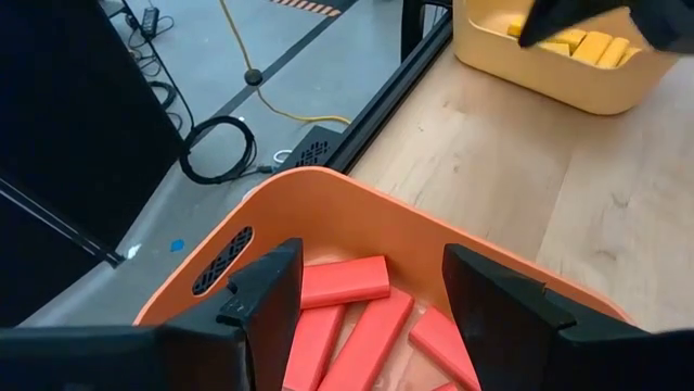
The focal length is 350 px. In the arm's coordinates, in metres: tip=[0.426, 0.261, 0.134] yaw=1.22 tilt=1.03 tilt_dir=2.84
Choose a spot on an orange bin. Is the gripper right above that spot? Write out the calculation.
Orange bin: at (311, 205)
Going straight down, the gripper lands at: (389, 367)
Error right in the picture ≈ -0.042 m
Error up in the picture ≈ 0.087 m
Picture right, in the arm's axes = (cos(yaw), sin(yaw)) = (cos(1.22), sin(1.22)) = (0.344, 0.939)
Picture up, in the arm's axes = (-sin(yaw), cos(yaw)) = (-0.939, 0.344)
Move = error right × picture right + error up × picture up = -0.042 × (0.344, 0.939) + 0.087 × (-0.939, 0.344) = (-0.096, -0.010) m
New position = tip + move = (0.426, 0.261) + (-0.096, -0.010) = (0.330, 0.251) m
Length of the move = √((-0.096)² + (-0.010)²) = 0.097 m
Lined up (within 0.02 m)? 0.097 ≥ 0.02, so no
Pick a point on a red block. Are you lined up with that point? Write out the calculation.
Red block: at (435, 336)
Going straight down, the gripper lands at: (389, 367)
Error right in the picture ≈ 0.029 m
Error up in the picture ≈ 0.014 m
Picture right, in the arm's axes = (cos(yaw), sin(yaw)) = (cos(1.22), sin(1.22)) = (0.344, 0.939)
Picture up, in the arm's axes = (-sin(yaw), cos(yaw)) = (-0.939, 0.344)
Move = error right × picture right + error up × picture up = 0.029 × (0.344, 0.939) + 0.014 × (-0.939, 0.344) = (-0.003, 0.032) m
New position = tip + move = (0.426, 0.261) + (-0.003, 0.032) = (0.423, 0.293) m
Length of the move = √((-0.003)² + 0.032²) = 0.032 m
Lined up (within 0.02 m)? 0.032 ≥ 0.02, so no
